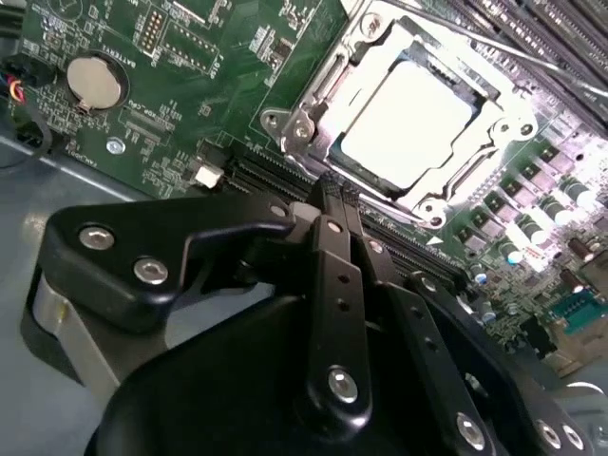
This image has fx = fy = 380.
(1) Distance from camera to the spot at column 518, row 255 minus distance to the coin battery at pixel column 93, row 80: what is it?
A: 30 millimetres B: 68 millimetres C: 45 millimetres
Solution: C
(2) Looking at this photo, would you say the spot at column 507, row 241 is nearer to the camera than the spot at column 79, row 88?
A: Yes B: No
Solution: B
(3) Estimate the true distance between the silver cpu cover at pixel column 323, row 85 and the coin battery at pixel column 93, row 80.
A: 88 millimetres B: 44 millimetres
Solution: A
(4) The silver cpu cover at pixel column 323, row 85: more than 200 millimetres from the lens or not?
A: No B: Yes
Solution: A
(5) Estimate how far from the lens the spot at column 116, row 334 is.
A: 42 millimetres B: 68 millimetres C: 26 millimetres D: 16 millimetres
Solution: B
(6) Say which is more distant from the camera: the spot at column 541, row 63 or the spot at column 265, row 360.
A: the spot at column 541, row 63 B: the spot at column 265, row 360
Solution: A
